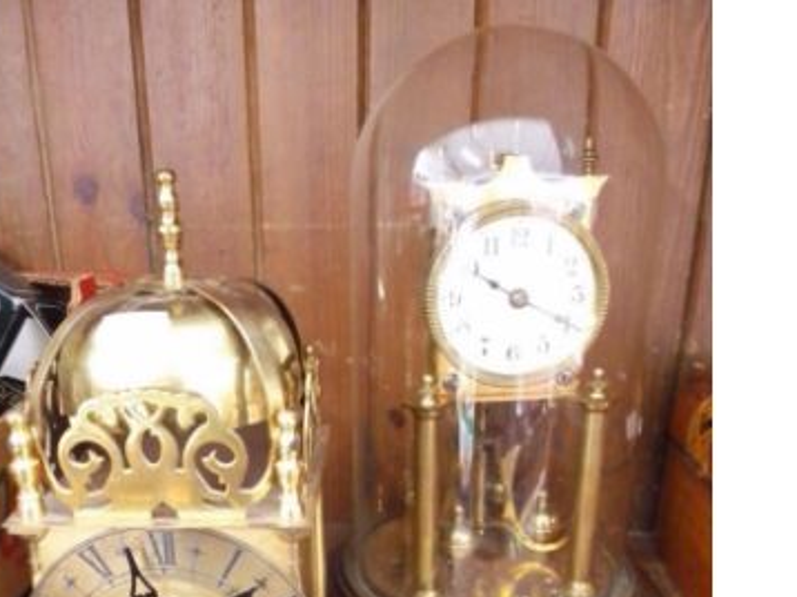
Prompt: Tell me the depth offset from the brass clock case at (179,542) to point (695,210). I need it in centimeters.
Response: Behind the brass clock case at (179,542), at a greater camera distance, sits point (695,210), by 16.4 cm.

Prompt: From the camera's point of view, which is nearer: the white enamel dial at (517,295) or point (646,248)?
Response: Of the white enamel dial at (517,295) and point (646,248), the camera is closer to the white enamel dial at (517,295).

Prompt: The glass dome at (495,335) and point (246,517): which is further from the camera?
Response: Seen from the camera, of the glass dome at (495,335) and point (246,517) the further one is the glass dome at (495,335).

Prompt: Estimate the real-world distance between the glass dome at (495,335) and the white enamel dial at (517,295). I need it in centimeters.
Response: A straight line from the glass dome at (495,335) to the white enamel dial at (517,295) would be 1.9 cm long.

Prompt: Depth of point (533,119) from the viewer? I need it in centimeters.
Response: In camera coordinates, point (533,119) has a depth of 52.1 cm.

